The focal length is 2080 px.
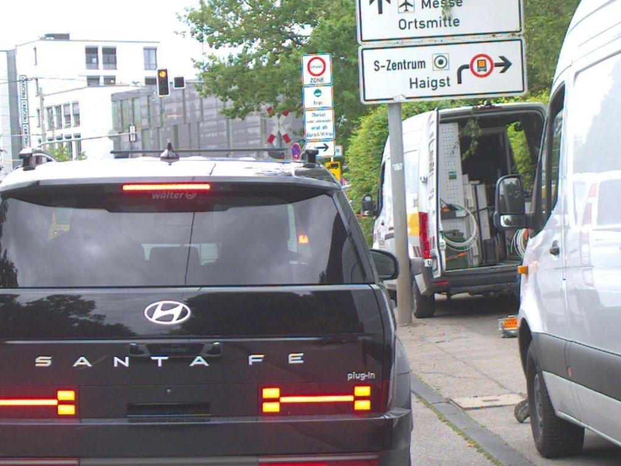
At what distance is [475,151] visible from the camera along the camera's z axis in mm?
25596

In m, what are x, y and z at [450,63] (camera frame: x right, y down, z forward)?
(1.68, -2.03, 25.16)

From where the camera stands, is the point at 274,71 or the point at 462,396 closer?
the point at 462,396

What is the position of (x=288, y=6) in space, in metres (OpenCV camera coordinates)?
(-0.71, -7.11, 65.96)

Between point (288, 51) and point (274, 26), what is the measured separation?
2671 millimetres

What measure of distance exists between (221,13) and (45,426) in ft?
190

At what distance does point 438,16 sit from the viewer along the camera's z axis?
2516cm

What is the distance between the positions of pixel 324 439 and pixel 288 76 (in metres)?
56.6

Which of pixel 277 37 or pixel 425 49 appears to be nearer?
pixel 425 49

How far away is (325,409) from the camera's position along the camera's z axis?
24.5ft

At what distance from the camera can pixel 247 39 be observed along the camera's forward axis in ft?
212

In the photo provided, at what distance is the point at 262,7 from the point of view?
6726cm

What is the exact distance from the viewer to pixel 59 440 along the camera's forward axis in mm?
7423

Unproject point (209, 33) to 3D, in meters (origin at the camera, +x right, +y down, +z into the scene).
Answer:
(-3.16, -6.20, 64.95)

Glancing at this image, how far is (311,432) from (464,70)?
18.0 metres

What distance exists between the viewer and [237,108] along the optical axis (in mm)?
68237

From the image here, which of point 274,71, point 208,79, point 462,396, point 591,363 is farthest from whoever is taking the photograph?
point 208,79

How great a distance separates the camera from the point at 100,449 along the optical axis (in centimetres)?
738

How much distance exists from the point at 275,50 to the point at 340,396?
2238 inches

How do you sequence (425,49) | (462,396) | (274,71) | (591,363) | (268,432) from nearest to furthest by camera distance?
(268,432) < (591,363) < (462,396) < (425,49) < (274,71)

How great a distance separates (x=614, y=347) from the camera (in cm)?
976

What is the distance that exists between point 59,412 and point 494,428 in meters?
6.86

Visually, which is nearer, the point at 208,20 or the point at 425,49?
the point at 425,49
